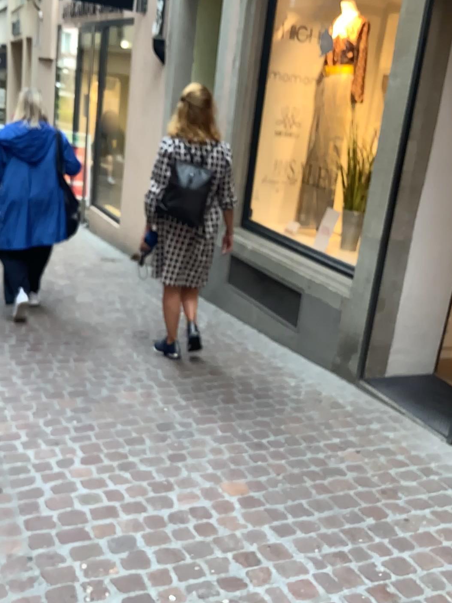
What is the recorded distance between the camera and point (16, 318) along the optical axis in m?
4.88

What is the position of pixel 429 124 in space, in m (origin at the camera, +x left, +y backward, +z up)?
(-1.08, -3.67, 0.93)

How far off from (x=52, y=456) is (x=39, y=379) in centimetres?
93

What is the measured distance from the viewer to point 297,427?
11.2ft

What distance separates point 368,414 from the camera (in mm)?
3622

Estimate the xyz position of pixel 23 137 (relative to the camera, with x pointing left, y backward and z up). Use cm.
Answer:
(136, -469, 111)

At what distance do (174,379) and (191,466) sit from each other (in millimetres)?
1027

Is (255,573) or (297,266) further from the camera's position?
(297,266)

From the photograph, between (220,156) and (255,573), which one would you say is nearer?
(255,573)

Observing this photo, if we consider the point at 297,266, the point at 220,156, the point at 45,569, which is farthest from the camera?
the point at 297,266

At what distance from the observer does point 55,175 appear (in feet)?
15.8

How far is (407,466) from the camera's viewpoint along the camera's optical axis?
3084mm

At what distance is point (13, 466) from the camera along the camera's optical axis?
2.84 m

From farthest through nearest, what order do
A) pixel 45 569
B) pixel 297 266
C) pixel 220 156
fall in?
pixel 297 266
pixel 220 156
pixel 45 569

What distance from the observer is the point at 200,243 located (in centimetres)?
409

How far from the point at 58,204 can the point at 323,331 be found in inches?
80.3

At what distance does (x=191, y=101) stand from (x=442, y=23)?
140 cm

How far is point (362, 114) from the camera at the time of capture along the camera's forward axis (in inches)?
180

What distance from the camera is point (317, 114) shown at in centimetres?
499

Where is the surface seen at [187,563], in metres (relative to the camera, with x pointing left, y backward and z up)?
(0.13, -2.29, -0.86)

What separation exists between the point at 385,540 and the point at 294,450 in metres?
0.74

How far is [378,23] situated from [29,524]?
3.38 m
